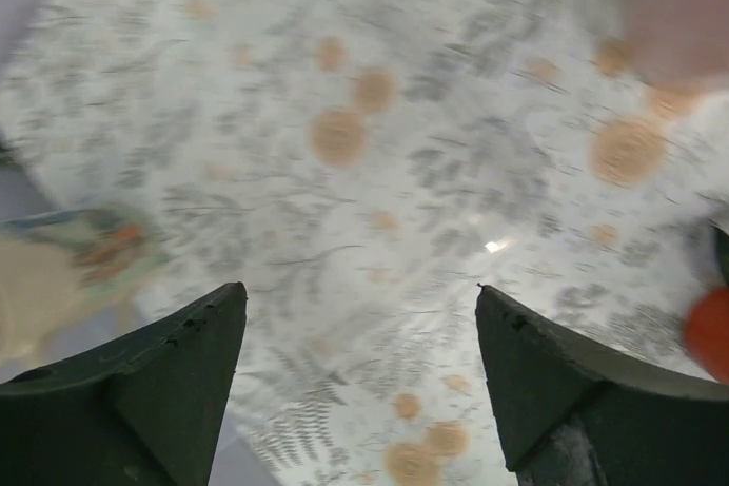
How far in front of the tool tip does the cream mug @ (19, 275) sit along the tool axis, ignoring sideways offset? Round it.
approx. 7 centimeters
The cream mug @ (19, 275) sideways from the fingers: how far? Round it.
left: 20 centimeters
